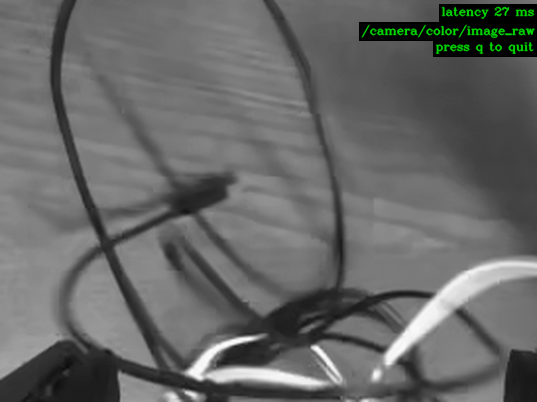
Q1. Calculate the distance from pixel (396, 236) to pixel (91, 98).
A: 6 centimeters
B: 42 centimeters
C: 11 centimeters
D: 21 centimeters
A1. D

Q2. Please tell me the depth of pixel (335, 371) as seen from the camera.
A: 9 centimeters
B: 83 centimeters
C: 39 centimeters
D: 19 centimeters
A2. C

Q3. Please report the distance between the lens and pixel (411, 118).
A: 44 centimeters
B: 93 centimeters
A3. A

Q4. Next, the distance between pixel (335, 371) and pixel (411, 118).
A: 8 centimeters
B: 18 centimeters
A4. B

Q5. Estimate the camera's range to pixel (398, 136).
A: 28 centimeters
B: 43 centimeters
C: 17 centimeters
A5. B

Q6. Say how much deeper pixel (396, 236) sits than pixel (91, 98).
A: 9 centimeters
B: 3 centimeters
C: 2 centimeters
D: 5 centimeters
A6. A

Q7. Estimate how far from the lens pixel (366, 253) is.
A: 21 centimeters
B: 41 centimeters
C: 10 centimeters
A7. B

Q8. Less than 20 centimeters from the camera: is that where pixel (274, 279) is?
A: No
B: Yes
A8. A

